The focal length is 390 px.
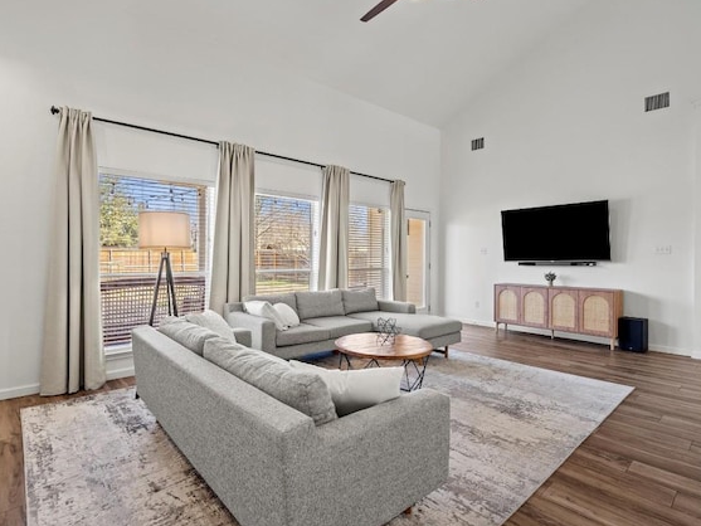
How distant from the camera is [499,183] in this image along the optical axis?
7.05 metres

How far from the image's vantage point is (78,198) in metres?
3.60

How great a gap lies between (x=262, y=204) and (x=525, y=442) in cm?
404

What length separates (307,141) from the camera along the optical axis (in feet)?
18.6

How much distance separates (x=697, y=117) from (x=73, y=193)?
7203 mm

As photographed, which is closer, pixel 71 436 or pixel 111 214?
pixel 71 436

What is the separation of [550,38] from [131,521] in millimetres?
7893

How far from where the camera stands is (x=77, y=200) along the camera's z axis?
3587mm

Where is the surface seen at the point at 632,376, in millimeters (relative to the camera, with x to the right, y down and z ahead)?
(3000, 1214, 4260)

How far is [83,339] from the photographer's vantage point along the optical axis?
3673mm

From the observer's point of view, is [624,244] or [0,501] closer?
[0,501]

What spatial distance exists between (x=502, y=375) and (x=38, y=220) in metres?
4.84

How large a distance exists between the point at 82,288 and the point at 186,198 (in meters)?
1.47

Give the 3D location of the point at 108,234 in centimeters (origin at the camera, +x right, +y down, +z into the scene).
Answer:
(-254, -30, 402)

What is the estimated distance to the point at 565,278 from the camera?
20.5 ft

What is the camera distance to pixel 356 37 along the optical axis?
5.26m

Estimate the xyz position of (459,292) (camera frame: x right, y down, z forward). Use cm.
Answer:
(211, 57, 762)

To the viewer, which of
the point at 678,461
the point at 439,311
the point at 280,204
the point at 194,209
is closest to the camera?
the point at 678,461

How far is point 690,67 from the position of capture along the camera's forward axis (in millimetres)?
5193

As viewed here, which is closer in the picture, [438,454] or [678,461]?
[438,454]

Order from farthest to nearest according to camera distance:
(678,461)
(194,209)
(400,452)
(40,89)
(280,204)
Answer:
(280,204) → (194,209) → (40,89) → (678,461) → (400,452)

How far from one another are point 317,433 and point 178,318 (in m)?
2.01

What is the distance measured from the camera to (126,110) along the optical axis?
158 inches
